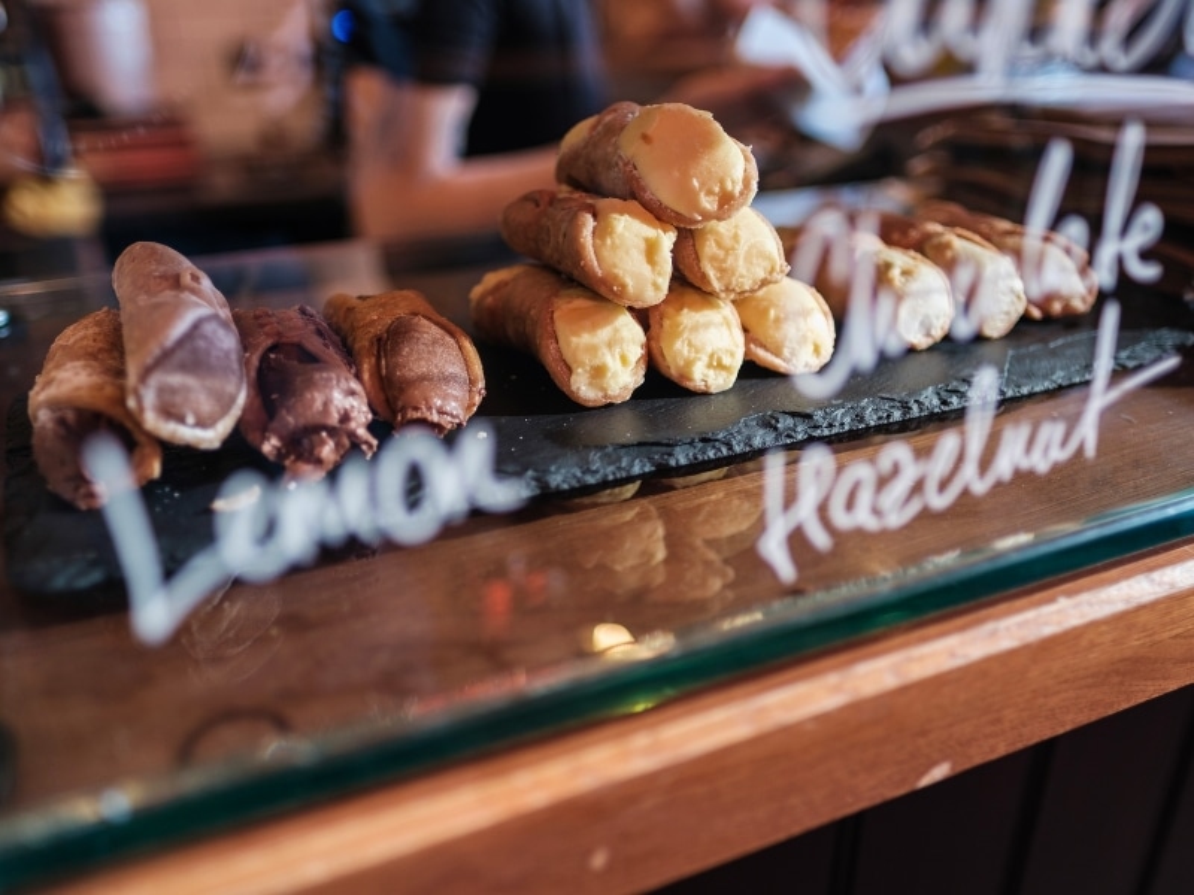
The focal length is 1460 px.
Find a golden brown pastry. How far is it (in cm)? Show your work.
Location: (178, 348)
Opposite edges: (147, 242), (208, 449)
Size in pixels = √((208 − 147)² + (449 − 242)²) = 216 px
True size ≈ 7.5 cm
Depth = focal length × true size / size in pixels = 1460 × 7.5 / 216 = 50.7 cm
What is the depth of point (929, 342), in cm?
67.5
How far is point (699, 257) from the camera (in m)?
0.601
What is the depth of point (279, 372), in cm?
54.0
